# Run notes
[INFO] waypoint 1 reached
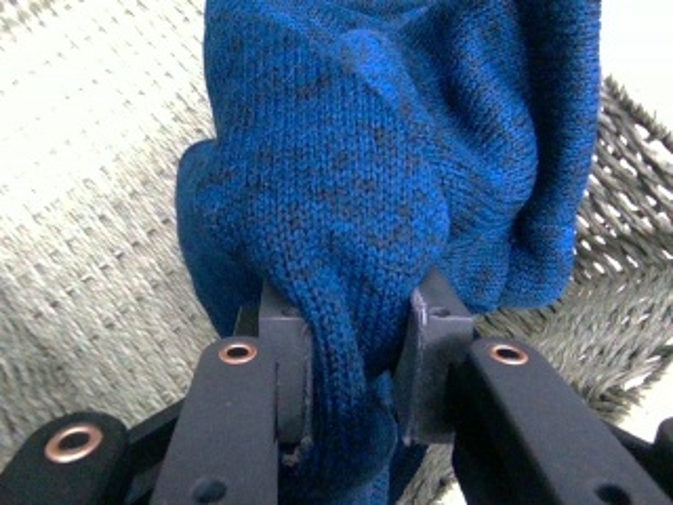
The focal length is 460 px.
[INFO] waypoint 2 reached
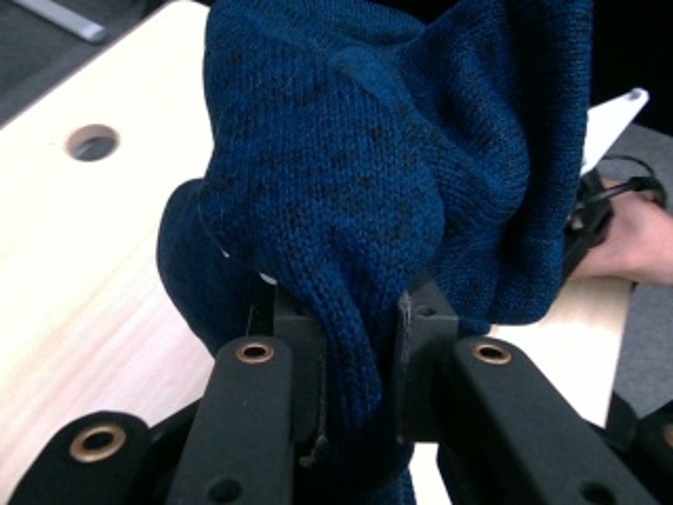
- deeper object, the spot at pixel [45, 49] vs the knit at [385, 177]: spot at pixel [45, 49]
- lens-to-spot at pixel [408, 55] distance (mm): 126
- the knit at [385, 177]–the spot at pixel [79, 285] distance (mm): 350
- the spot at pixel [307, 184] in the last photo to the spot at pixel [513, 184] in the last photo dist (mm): 54
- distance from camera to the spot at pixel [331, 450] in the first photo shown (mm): 87
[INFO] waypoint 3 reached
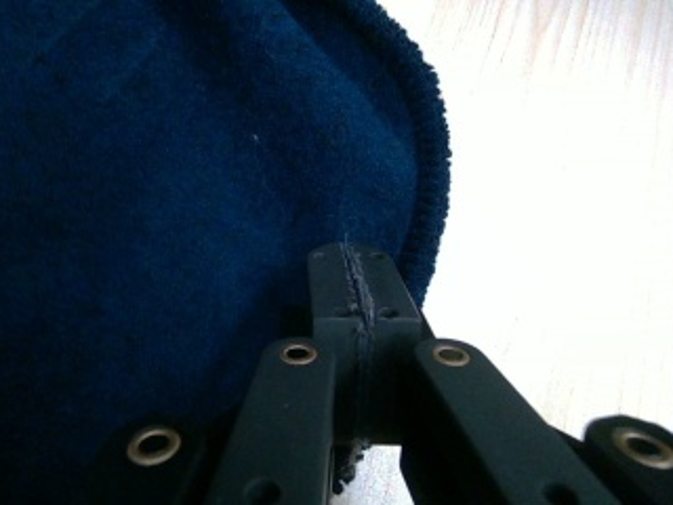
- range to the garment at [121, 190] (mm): 92
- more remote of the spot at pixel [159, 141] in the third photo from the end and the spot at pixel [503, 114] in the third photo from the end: spot at pixel [159, 141] in the third photo from the end
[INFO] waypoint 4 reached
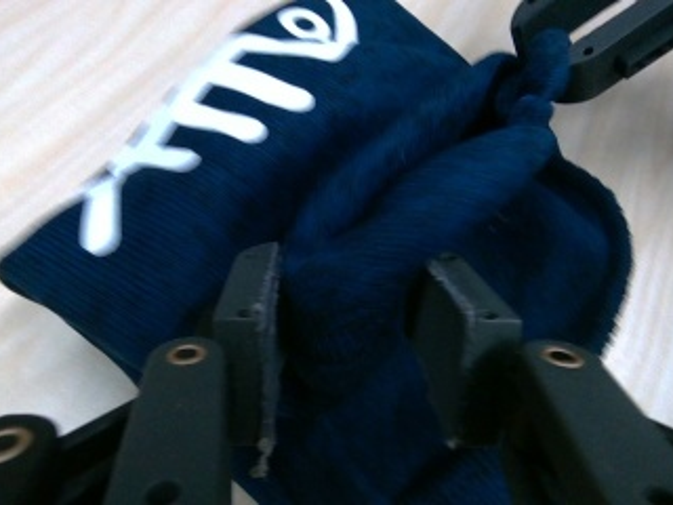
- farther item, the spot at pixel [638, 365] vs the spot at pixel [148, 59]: spot at pixel [148, 59]
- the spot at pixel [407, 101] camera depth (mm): 153
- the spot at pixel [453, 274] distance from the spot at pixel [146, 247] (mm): 80
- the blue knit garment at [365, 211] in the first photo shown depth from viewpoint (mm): 85
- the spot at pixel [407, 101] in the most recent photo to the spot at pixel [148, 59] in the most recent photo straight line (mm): 157
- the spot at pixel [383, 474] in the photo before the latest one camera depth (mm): 97
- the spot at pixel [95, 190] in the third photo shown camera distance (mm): 91
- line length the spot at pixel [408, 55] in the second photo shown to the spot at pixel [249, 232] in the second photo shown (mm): 72
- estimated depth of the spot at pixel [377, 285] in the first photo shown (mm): 84
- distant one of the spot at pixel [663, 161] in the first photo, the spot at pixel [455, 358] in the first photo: spot at pixel [663, 161] in the first photo
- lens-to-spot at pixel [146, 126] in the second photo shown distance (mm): 453
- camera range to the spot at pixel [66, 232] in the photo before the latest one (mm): 88
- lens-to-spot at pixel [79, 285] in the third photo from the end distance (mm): 359
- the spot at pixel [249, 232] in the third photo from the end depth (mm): 89
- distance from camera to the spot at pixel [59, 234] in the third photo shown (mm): 87
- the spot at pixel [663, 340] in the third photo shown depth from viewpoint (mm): 145
